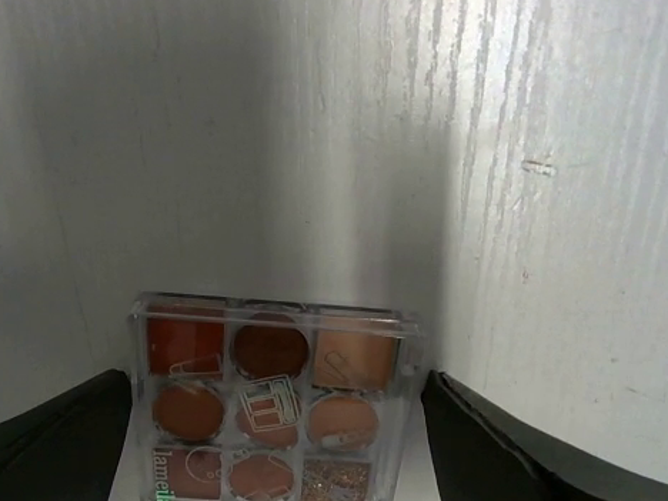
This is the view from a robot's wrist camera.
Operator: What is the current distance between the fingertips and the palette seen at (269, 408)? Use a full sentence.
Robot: The palette seen at (269, 408) is located 0.3 in from the end effector's fingertips.
